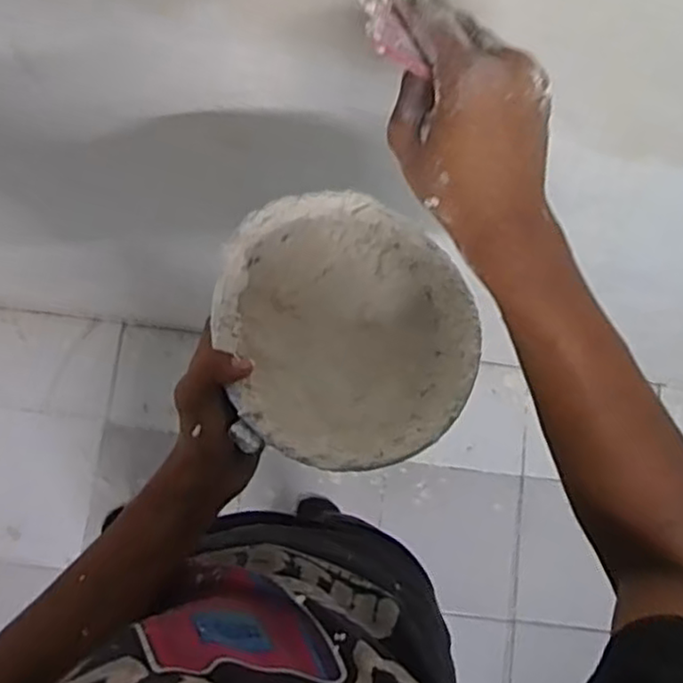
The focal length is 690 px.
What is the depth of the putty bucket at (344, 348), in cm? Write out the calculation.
Edge pixels: (344, 191), (344, 472)
Real span ≈ 20.8 cm
Apparent span = 472 - 191 = 281 px
Depth = focal length * real span / apparent span = 690 * 20.8 / 281 = 51.1 cm
